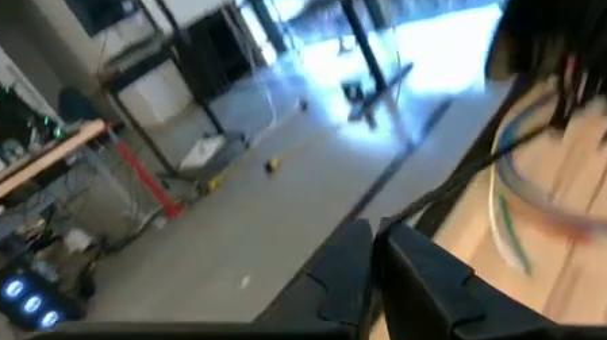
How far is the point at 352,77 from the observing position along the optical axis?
11.608ft

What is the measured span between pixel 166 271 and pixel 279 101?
208.4 centimetres

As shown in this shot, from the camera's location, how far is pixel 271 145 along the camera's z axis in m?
3.364

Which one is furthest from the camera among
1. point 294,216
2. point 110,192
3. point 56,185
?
point 110,192

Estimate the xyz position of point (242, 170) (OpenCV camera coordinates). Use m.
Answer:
(-0.433, 0.004, 3.195)

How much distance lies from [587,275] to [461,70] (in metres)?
2.773

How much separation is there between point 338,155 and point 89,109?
1856 mm

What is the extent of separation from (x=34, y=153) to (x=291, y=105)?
6.452 ft

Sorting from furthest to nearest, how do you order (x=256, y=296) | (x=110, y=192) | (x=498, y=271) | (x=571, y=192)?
(x=110, y=192) → (x=256, y=296) → (x=571, y=192) → (x=498, y=271)

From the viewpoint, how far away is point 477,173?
53.8 cm

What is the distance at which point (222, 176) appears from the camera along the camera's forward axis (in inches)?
129.77

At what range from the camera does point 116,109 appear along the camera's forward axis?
316.3 centimetres

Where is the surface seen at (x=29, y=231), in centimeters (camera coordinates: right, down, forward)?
(-178.3, 40.1, 293.9)

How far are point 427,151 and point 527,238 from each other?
1.889m

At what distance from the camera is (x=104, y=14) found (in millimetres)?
2911

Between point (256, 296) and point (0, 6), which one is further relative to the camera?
point (0, 6)

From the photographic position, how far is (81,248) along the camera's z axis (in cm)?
317.8

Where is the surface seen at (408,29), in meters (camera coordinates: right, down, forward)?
(0.899, -1.200, 3.656)

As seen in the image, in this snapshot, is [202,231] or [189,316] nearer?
[189,316]

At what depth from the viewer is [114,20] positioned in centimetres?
296.7

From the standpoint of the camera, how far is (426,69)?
3.204 metres

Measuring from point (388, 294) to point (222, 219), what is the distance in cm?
268.1
